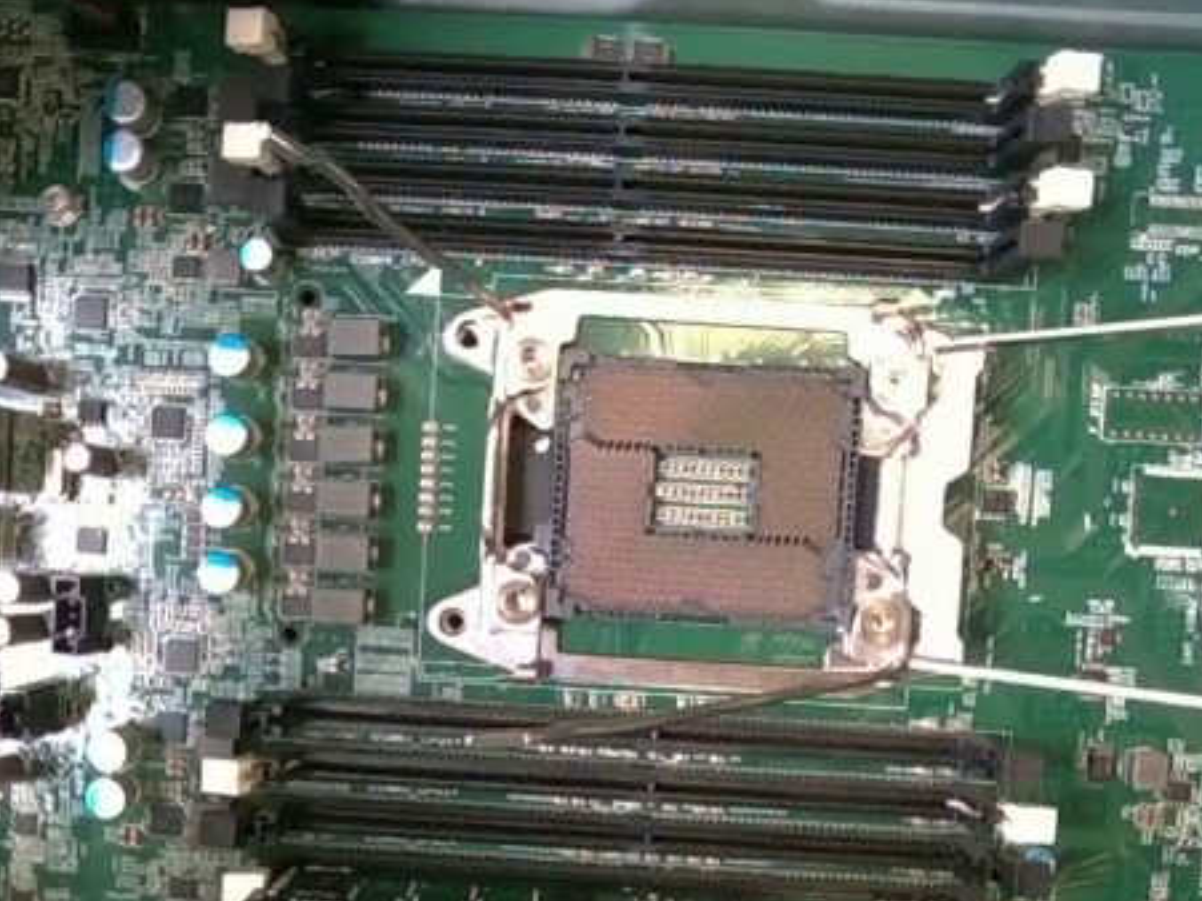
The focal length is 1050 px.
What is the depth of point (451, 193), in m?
0.203
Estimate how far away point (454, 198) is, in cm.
20.5
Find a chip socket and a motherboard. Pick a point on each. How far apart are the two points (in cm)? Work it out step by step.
Chip socket: at (704, 486), depth ≈ 20.7 cm
Motherboard: at (830, 561), depth ≈ 20.4 cm
Offset across the image ≈ 2.8 cm
Depth offset = 20.7 - 20.4 = 0.3 cm
Total distance = √(offset across the image² + depth offset²) = √(2.8² + 0.3²) = 2.8 cm
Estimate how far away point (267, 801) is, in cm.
20.2
